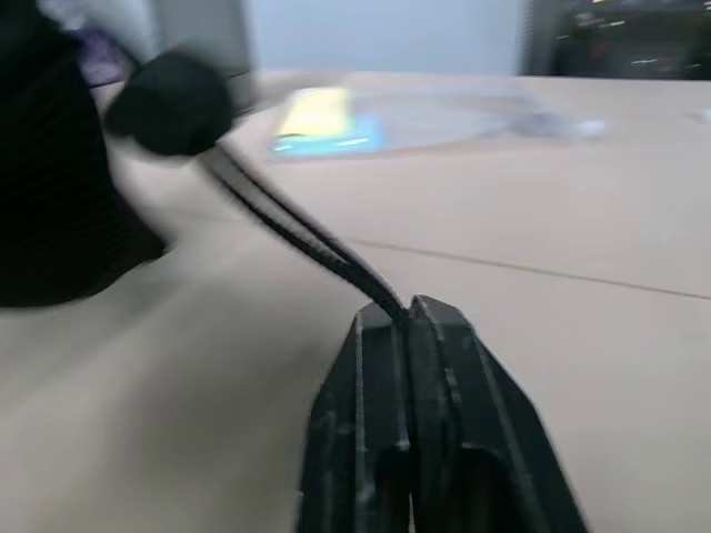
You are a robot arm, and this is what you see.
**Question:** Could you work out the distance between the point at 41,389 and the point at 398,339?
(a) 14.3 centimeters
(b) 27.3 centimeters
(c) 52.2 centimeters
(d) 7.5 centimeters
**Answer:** a

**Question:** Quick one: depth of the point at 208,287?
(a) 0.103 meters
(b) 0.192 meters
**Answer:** b

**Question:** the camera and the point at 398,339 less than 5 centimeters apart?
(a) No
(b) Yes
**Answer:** a

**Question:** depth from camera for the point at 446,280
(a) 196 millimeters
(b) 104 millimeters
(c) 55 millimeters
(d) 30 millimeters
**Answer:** a

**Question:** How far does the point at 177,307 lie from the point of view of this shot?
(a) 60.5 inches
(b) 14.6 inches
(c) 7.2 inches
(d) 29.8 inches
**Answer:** c

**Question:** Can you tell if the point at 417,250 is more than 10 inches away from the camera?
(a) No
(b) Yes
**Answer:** a

